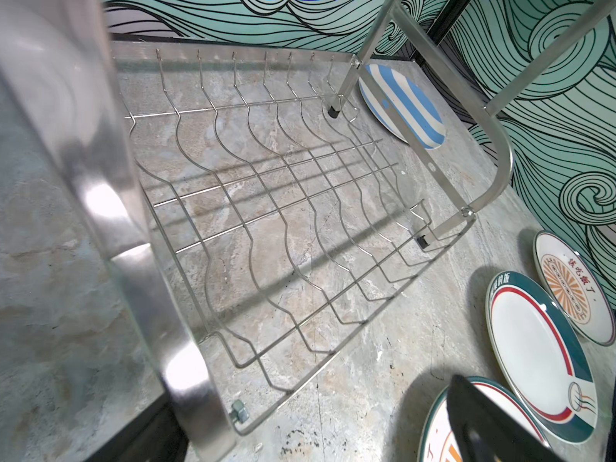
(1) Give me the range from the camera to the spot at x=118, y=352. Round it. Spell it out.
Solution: seven inches
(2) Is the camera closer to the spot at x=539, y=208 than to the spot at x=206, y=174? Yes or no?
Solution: no
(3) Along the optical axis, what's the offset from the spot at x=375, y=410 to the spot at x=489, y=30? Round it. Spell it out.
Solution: thirteen inches
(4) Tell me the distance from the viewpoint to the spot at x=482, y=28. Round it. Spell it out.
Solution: twenty-three inches
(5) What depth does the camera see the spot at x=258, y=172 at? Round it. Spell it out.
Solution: twelve inches
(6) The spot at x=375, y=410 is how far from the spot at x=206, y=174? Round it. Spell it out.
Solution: eleven inches
